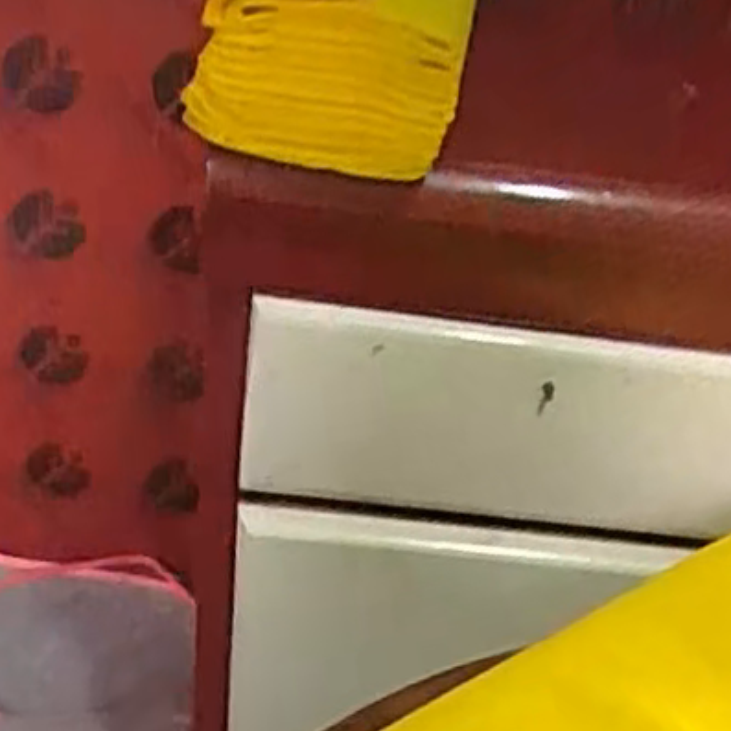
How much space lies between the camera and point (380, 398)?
71.5cm

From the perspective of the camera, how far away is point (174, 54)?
1.14 metres

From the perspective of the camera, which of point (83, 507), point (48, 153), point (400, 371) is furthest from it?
point (83, 507)

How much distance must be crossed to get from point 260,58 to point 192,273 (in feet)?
2.13

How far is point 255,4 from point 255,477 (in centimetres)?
29.9

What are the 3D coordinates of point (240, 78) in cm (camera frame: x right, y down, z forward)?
(-5.9, -13.5, 59.9)

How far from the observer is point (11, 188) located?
1.23m

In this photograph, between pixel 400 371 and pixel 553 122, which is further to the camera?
pixel 553 122

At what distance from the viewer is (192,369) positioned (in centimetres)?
130.6

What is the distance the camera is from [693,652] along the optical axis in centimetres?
55.1

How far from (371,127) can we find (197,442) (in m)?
0.79

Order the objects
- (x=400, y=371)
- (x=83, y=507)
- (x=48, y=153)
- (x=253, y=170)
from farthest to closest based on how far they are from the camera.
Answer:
1. (x=83, y=507)
2. (x=48, y=153)
3. (x=400, y=371)
4. (x=253, y=170)

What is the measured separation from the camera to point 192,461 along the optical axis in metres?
1.35

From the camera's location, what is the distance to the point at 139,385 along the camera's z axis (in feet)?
4.34

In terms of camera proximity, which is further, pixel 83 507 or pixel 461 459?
pixel 83 507

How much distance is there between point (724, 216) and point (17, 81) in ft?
2.39

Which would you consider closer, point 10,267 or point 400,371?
point 400,371

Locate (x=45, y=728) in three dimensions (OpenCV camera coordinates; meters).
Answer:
(-0.309, 0.350, 1.180)

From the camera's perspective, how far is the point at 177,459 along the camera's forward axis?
1358 mm

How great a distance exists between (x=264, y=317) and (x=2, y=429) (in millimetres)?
769

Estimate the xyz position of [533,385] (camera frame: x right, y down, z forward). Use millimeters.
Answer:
(93, 12, 698)

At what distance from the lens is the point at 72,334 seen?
1.29 metres
